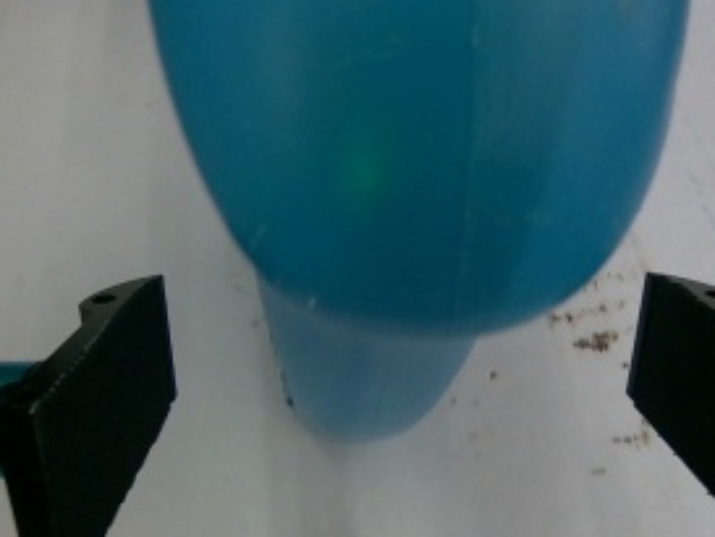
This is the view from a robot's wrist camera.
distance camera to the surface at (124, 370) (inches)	3.3
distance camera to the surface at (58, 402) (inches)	2.6
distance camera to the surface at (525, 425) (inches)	7.4
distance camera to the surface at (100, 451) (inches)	3.0
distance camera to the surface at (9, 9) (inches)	9.4
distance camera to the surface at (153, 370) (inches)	3.7
